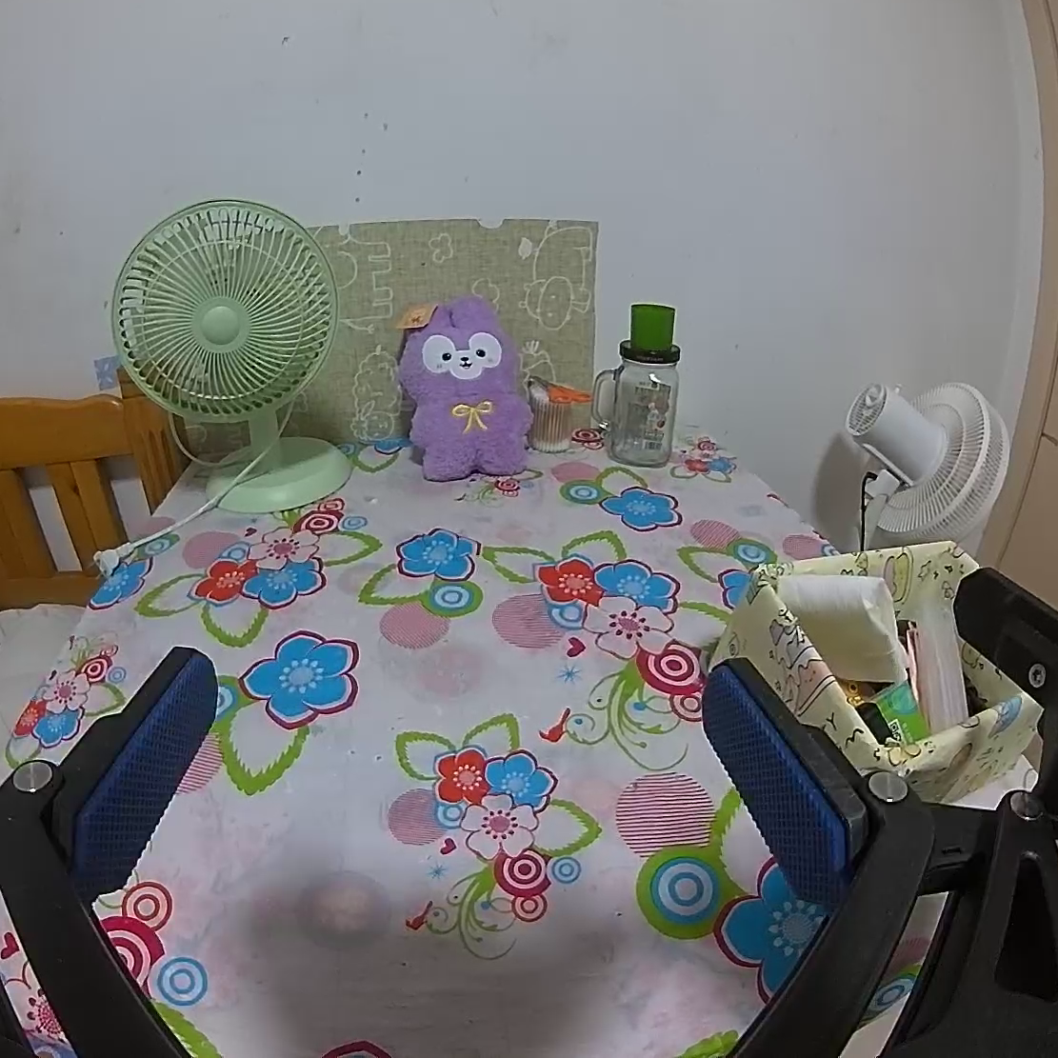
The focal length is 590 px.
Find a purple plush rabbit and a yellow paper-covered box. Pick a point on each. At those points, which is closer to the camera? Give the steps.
Purple plush rabbit: pixel (467, 392), depth ≈ 65.1 cm
Yellow paper-covered box: pixel (917, 649), depth ≈ 27.5 cm
Compare the depths: 27.5 < 65.1
Closer: yellow paper-covered box
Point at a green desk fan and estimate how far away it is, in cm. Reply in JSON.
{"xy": [227, 345], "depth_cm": 49.1}
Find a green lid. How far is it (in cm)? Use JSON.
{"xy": [653, 329], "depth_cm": 62.4}
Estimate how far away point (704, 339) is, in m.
0.78
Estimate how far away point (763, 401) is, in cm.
82.5
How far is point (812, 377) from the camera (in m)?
0.81
